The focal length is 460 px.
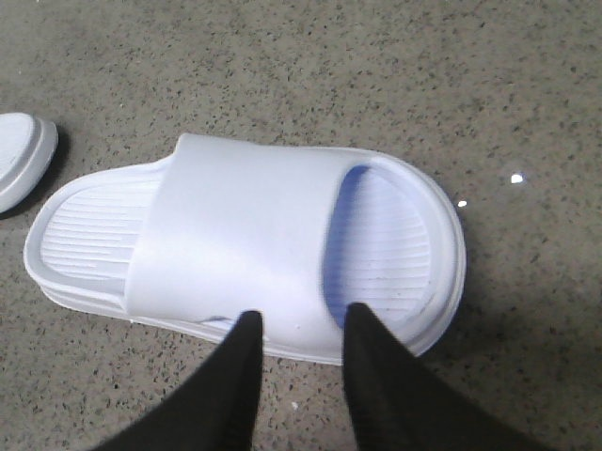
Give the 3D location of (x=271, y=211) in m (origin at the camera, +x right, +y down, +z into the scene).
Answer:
(-0.013, -0.002, 0.184)

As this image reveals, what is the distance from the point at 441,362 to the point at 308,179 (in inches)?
3.53

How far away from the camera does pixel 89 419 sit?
233 mm

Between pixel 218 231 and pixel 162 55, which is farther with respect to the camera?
pixel 162 55

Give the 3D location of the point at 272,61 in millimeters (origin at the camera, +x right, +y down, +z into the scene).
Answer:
(-21, -99, 295)

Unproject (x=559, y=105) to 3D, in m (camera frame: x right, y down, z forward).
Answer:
(0.114, -0.049, 0.207)

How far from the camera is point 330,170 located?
0.194 metres

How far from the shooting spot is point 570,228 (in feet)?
0.603

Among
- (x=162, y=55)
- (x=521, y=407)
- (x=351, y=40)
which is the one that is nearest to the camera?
(x=521, y=407)

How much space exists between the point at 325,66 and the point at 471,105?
92 millimetres

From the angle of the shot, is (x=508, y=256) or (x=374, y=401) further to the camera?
(x=508, y=256)

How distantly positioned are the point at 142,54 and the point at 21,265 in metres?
0.175

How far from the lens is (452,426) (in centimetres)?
6.5

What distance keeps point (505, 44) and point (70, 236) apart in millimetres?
247

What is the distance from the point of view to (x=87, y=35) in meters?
0.401

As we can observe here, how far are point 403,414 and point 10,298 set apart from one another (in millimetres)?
303

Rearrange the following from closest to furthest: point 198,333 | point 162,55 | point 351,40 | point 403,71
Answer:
point 198,333 → point 403,71 → point 351,40 → point 162,55

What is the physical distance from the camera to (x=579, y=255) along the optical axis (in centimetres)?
17.8

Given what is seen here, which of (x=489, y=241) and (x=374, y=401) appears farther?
(x=489, y=241)

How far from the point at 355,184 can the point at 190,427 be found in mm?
156

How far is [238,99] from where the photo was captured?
293 mm

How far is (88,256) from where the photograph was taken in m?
0.236

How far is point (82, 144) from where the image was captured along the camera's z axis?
33.5cm
